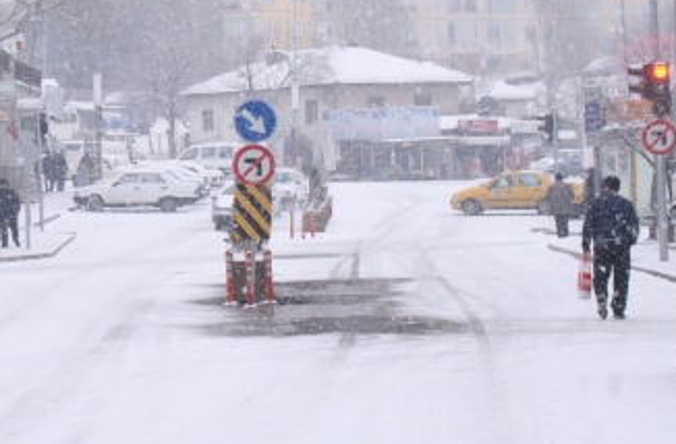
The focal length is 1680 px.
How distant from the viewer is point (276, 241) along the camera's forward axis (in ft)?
135

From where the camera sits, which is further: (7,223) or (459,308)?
(7,223)

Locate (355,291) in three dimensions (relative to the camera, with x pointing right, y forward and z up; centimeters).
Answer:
(25, 2444, -100)

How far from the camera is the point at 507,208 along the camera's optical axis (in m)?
54.8

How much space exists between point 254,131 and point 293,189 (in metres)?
30.1

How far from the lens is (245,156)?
22014mm

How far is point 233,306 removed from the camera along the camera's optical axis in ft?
72.3

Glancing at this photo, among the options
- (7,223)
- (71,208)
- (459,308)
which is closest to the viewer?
(459,308)

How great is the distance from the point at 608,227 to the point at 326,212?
26587mm

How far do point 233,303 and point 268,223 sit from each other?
49.3 inches

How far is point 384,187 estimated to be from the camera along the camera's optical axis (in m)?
75.6

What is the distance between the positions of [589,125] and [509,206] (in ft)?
68.3

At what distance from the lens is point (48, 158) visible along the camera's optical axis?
70.5 meters

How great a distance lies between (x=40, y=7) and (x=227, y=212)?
9.71 m

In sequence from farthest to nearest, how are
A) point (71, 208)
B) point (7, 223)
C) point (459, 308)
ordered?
1. point (71, 208)
2. point (7, 223)
3. point (459, 308)

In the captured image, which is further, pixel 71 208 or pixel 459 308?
pixel 71 208

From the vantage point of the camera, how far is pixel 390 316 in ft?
66.1

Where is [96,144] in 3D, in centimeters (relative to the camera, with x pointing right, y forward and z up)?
(-1124, 7772, 361)

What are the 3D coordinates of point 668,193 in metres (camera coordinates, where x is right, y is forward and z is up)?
(6.51, 33.70, 0.56)

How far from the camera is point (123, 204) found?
5831 cm

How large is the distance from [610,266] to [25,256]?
63.5 feet

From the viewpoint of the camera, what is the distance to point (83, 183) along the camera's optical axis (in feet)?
217
